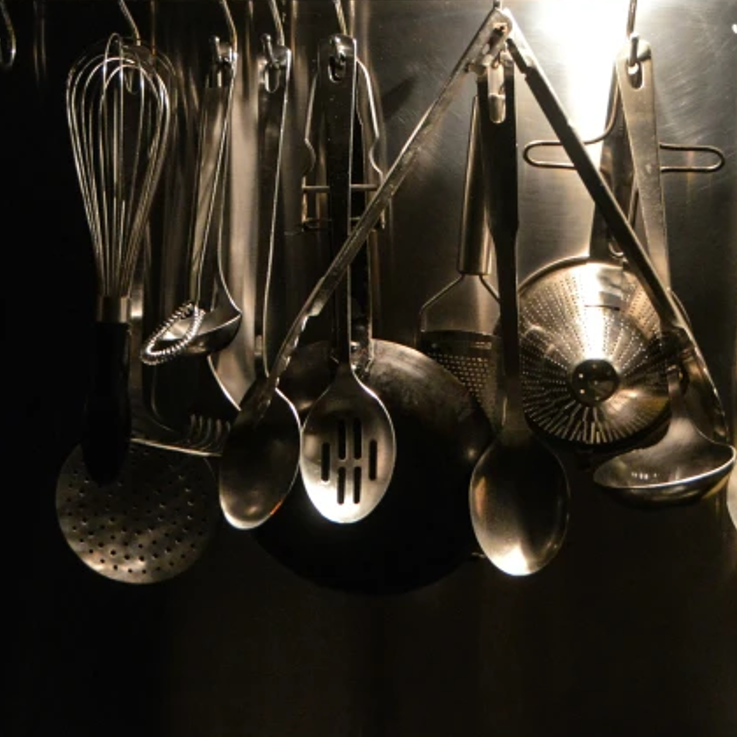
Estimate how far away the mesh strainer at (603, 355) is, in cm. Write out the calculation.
Edges: (591, 258), (592, 452)
Real size ~ 13.8 cm
Apparent size = sqrt((592 - 591)**2 + (452 - 258)**2) = 194 px
Focal length ~ 1090 px
Distance = focal length * real size / apparent size = 1090 * 13.8 / 194 = 77.5 cm
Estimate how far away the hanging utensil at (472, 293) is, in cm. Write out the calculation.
Edges: (476, 105), (468, 390)
Real size ~ 21.2 cm
Apparent size = sqrt((476 - 468)**2 + (390 - 105)**2) = 285 px
Distance = focal length * real size / apparent size = 1090 * 21.2 / 285 = 81.1 cm
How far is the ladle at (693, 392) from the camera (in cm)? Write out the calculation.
Edges: (524, 40), (607, 491)
Real size ~ 31.7 cm
Apparent size = sqrt((607 - 524)**2 + (491 - 40)**2) = 459 px
Distance = focal length * real size / apparent size = 1090 * 31.7 / 459 = 75.3 cm
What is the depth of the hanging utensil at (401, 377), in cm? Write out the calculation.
Edges: (369, 248), (263, 546)
Real size ~ 23.2 cm
Apparent size = sqrt((369 - 263)**2 + (546 - 248)**2) = 316 px
Distance = focal length * real size / apparent size = 1090 * 23.2 / 316 = 80.0 cm
